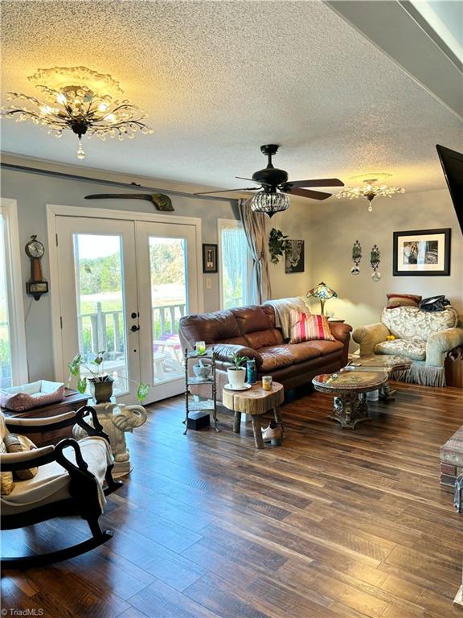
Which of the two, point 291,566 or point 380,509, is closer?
point 291,566

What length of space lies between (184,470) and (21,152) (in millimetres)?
2973

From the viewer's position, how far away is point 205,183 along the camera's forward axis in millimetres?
5434

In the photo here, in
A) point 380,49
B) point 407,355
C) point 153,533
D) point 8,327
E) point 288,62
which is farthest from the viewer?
point 407,355

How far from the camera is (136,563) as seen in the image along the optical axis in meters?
2.34

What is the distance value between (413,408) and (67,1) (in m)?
4.63

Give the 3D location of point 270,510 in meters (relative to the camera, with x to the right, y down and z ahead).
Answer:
(0.25, 1.30, 2.83)

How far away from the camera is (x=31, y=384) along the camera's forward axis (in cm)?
381

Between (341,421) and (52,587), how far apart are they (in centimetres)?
289

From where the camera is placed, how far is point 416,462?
3463 mm

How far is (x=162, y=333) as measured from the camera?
5305 mm

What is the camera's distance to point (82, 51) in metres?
1.97

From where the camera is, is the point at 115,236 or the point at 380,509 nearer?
the point at 380,509

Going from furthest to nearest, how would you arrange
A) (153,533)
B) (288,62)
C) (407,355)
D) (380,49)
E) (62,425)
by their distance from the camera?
(407,355) → (62,425) → (153,533) → (288,62) → (380,49)

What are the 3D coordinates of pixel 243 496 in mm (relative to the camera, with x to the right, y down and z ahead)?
(86, 1288, 3016)

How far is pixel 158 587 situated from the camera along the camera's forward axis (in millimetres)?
2162

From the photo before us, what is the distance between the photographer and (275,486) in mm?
3135

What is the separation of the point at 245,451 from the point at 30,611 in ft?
6.66

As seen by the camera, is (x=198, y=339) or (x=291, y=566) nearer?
(x=291, y=566)

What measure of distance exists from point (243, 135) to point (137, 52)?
1.42 meters

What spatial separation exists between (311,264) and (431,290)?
2046mm

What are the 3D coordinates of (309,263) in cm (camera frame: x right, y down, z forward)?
(137, -80, 771)

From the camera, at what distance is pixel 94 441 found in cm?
294
